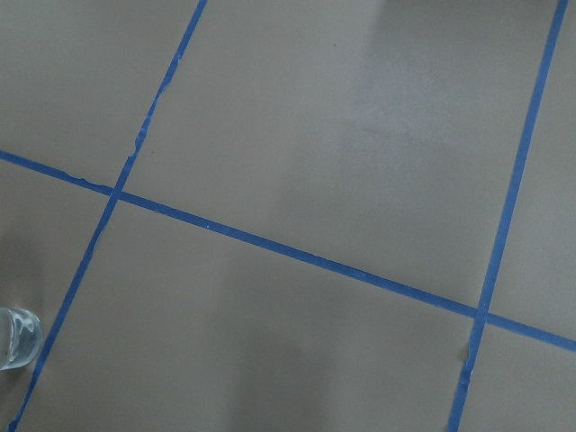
1. What's the straight distance from the point at (333, 50) over to the point at (31, 40)? Measure in inches.
Between the point at (333, 50) and the point at (31, 40), the distance is 14.8 inches.
2. Could you estimate how far the point at (386, 334) is from the camera? Measure in inches.
The camera is separated from the point at (386, 334) by 15.9 inches.
3. How long would a straight line from the point at (188, 216) to the point at (335, 246) be? Measure in inches.
The point at (188, 216) and the point at (335, 246) are 6.3 inches apart.
4. How far away does the point at (497, 169) sit from the point where this was shot? Measure in inches.
The point at (497, 169) sits 17.0 inches from the camera.
